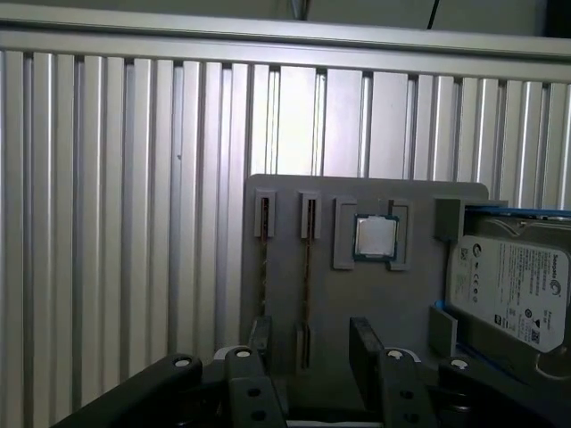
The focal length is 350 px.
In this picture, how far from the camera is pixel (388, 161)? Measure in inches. Depth: 11.8 in.
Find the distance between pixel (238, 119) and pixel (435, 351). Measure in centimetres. 25.8 cm
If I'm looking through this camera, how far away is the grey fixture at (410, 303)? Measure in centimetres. Around 29.9 cm.
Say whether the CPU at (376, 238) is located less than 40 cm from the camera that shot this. Yes
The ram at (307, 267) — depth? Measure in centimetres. Roughly 29.0 cm.
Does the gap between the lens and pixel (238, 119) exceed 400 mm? No
